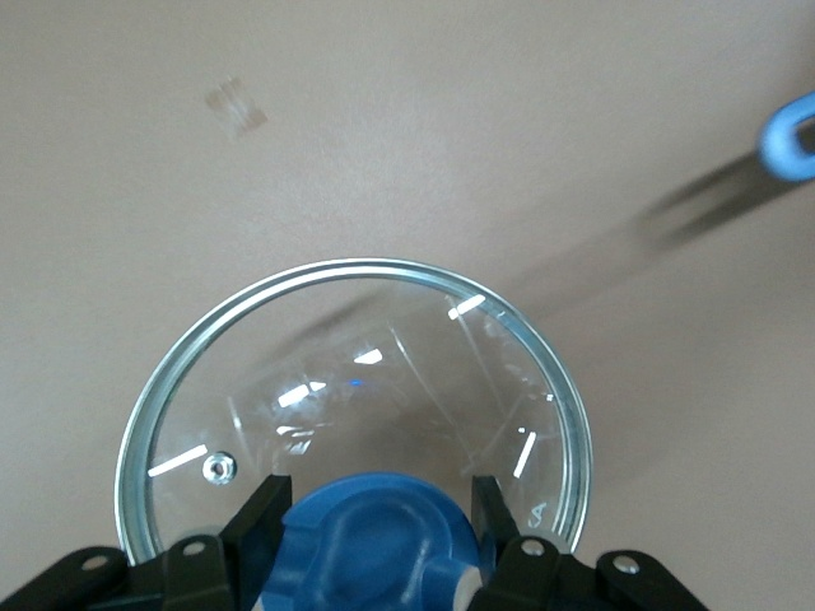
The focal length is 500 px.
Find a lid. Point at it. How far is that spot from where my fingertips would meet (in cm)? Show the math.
Where the fingertips would meet: pixel (380, 497), depth ≈ 16.4 cm
Lid: pixel (335, 369), depth ≈ 26.9 cm
Ahead = object depth - fingertip depth = 26.9 - 16.4 = 10.5 cm
Right of the fingertips ≈ -3.1 cm
Down from the fingertips ≈ -3.0 cm
Total distance = sqrt(ahead^2 + right^2 + down^2) = sqrt(10.5^2 + (-3.1)^2 + (-3.0)^2) = 11.4 cm
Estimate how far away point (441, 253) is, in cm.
27.6
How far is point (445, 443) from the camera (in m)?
0.271
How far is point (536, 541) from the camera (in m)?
0.114
